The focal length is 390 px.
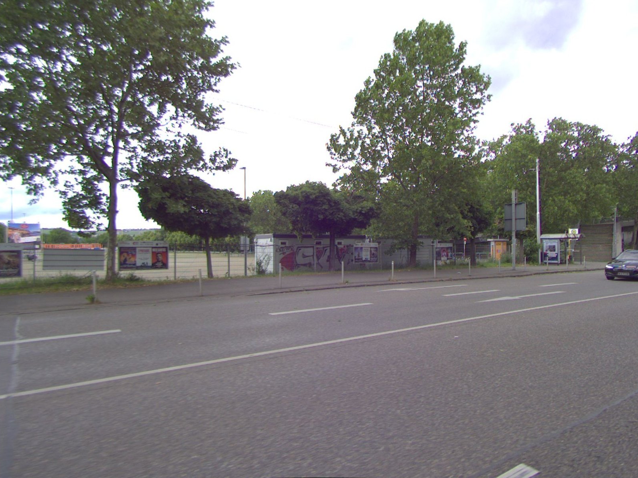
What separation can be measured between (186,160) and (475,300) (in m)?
11.3

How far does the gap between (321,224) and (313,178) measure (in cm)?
239

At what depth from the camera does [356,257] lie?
23471 millimetres

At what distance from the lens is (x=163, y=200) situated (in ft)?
52.5

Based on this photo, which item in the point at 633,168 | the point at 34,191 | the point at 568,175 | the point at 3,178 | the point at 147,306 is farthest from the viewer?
the point at 633,168

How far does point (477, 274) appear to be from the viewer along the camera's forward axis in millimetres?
20890

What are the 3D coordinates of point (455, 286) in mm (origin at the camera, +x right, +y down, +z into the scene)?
(4747, 1612, 13587)

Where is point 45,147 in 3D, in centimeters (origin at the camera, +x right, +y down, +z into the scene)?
(-1013, -326, 1465)

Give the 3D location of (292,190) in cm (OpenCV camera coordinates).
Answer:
(-132, -234, 1964)

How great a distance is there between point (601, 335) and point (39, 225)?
9389 centimetres

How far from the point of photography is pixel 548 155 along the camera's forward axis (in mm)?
49998

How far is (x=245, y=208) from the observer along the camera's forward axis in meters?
18.6

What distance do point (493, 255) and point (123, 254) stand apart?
3279cm

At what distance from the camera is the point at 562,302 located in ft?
31.3

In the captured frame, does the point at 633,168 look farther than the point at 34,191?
Yes

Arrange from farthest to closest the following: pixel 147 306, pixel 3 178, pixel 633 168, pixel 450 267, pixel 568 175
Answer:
pixel 633 168 → pixel 568 175 → pixel 450 267 → pixel 3 178 → pixel 147 306

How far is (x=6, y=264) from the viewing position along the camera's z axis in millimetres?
14091

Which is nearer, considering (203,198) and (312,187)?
(203,198)

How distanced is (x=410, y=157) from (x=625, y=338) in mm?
16888

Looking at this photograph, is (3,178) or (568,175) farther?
(568,175)

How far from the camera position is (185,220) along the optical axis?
1638cm

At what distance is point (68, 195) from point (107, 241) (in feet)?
6.67

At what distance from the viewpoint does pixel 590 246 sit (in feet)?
154
